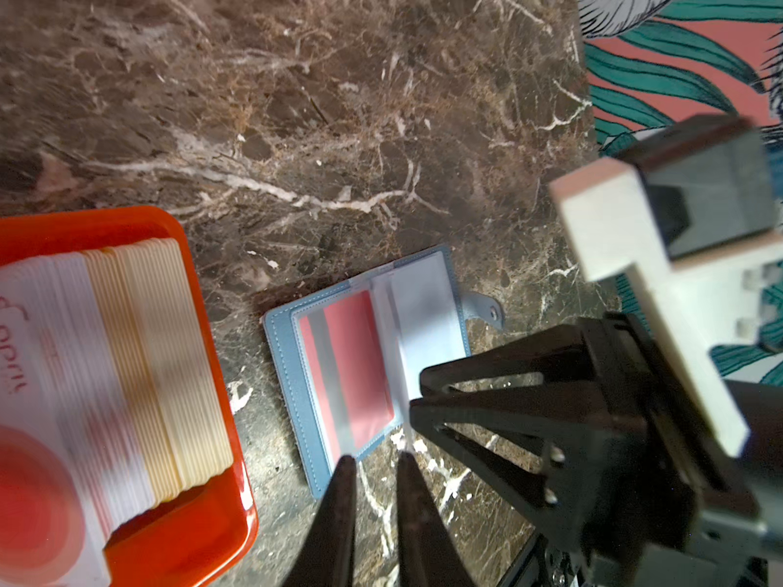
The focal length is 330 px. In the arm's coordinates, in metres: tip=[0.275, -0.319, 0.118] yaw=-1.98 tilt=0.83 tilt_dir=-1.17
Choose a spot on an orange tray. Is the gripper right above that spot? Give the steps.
Orange tray: at (42, 228)
Spot straight below the gripper: (252, 402)
Offset right in the image ≈ -0.080 m
Offset up in the image ≈ 0.067 m
Image right, in the arm's axes = (cos(yaw), sin(yaw)) = (cos(-1.98), sin(-1.98)) = (-0.398, -0.917)
Image up, in the arm's axes = (-sin(yaw), cos(yaw)) = (0.917, -0.398)
Move = offset right × image right + offset up × image up = -0.080 × (-0.398, -0.917) + 0.067 × (0.917, -0.398) = (0.093, 0.047) m
Goal = tip + move = (0.275, -0.319) + (0.093, 0.047) = (0.368, -0.272) m
Distance to move = √(0.093² + 0.047²) = 0.104 m
Lined up (within 0.02 m)? 0.104 ≥ 0.02, so no
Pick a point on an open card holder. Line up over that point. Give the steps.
Open card holder: at (282, 355)
Spot straight below the gripper: (252, 402)
Offset right in the image ≈ 0.012 m
Offset up in the image ≈ 0.023 m
Image right, in the arm's axes = (cos(yaw), sin(yaw)) = (cos(-1.98), sin(-1.98)) = (-0.398, -0.917)
Image up, in the arm's axes = (-sin(yaw), cos(yaw)) = (0.917, -0.398)
Move = offset right × image right + offset up × image up = 0.012 × (-0.398, -0.917) + 0.023 × (0.917, -0.398) = (0.016, -0.020) m
Goal = tip + move = (0.275, -0.319) + (0.016, -0.020) = (0.291, -0.339) m
Distance to move = √(0.016² + (-0.020)²) = 0.026 m
Lined up already (within 0.02 m)? 0.026 ≥ 0.02, so no
